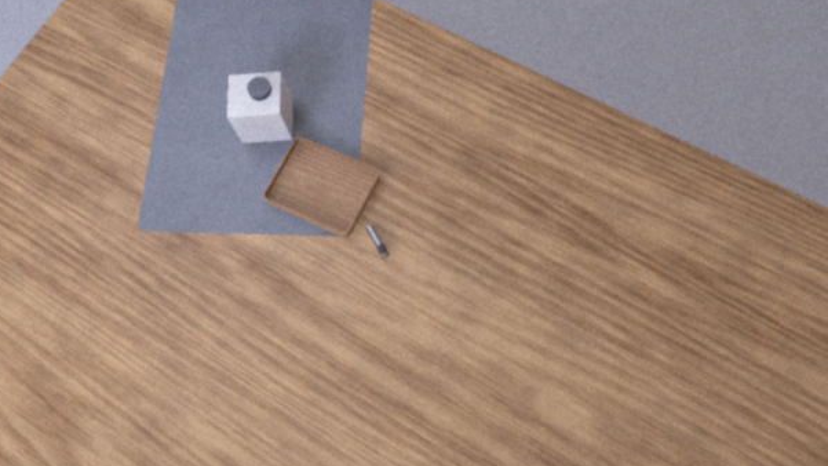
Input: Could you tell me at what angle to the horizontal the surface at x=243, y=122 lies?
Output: around 88 deg
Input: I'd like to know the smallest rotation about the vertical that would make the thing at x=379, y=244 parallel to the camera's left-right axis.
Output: around 61 deg
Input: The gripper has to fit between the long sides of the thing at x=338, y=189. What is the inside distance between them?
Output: around 3.5 in
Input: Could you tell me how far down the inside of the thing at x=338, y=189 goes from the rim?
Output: around 0.5 in
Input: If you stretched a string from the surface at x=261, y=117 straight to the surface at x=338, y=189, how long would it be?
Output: around 5.1 in
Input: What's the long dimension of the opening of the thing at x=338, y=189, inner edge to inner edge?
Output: around 4.6 in
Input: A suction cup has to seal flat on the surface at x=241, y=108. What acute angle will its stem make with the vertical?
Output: around 1 deg
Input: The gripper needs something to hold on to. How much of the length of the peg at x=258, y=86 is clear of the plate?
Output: around 0.4 in
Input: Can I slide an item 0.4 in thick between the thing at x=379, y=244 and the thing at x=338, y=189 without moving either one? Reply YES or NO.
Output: YES
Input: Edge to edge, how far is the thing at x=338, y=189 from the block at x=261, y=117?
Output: around 0.3 in
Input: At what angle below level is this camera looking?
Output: around 70 deg
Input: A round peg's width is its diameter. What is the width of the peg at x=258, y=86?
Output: around 1.2 in
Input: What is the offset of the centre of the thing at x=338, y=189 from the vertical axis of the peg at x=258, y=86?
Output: around 4.9 in
